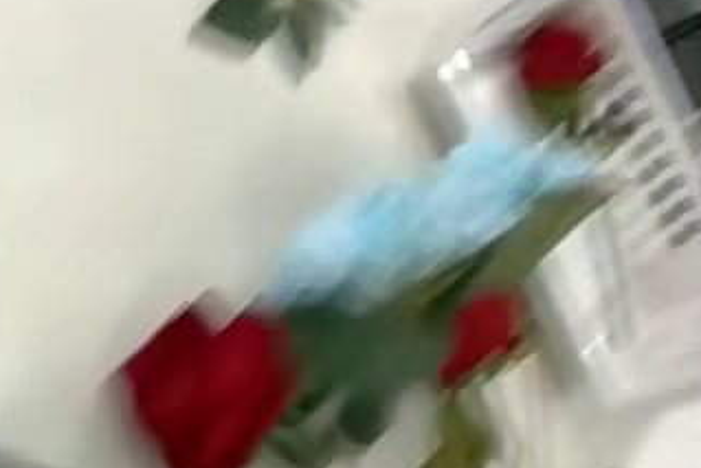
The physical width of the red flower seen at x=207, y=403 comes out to 3.3 inches.
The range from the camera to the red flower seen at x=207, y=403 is 15.1 inches.
